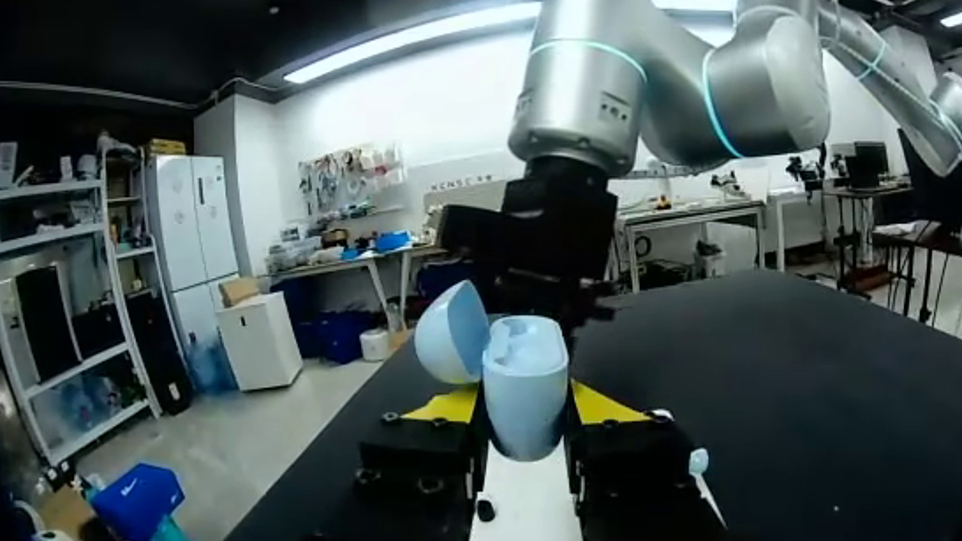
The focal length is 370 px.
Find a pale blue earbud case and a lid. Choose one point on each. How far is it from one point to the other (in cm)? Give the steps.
Pale blue earbud case: pixel (524, 402), depth ≈ 9.6 cm
Lid: pixel (450, 332), depth ≈ 10.2 cm
Difference across the image ≈ 2.8 cm
Depth difference = 10.2 - 9.6 = 0.6 cm
Distance = √(difference across the image² + depth difference²) = √(2.8² + 0.6²) = 2.9 cm
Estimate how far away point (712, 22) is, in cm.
280.0
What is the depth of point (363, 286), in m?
3.01
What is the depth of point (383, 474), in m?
0.07
